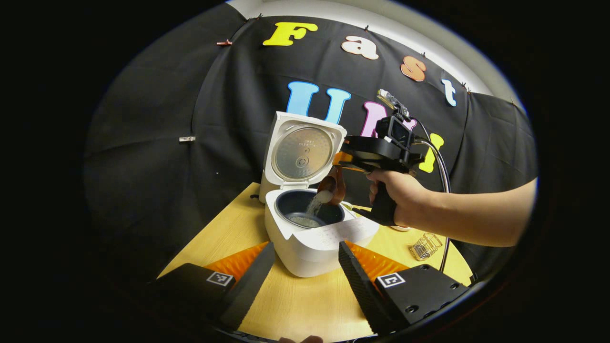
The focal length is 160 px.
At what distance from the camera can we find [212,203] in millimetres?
849

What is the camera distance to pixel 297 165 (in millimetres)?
472

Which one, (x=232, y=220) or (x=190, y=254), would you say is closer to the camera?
(x=190, y=254)

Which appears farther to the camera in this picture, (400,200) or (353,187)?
(353,187)

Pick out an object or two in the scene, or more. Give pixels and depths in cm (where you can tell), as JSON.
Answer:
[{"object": "spoon bowl", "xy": [332, 189]}, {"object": "table", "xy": [305, 305]}, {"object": "holder", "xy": [425, 247]}, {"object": "pot", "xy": [305, 215], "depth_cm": 52.4}, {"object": "cooker", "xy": [312, 238], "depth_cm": 25.7}]

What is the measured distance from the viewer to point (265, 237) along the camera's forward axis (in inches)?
17.37

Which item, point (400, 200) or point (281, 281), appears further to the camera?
point (281, 281)

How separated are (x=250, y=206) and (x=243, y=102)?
595mm

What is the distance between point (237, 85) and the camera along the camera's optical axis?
0.630 m

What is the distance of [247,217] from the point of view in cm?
51.7

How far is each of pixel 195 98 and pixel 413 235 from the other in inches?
55.61

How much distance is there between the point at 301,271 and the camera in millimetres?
279

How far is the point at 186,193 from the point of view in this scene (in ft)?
2.326

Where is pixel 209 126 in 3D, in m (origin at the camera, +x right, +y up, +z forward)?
(-0.529, 0.304, 0.690)

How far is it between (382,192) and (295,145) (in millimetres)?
287

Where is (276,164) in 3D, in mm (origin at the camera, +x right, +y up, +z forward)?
(-82, 34, 433)

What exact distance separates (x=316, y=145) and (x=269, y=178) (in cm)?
18.1

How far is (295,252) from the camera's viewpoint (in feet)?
0.847
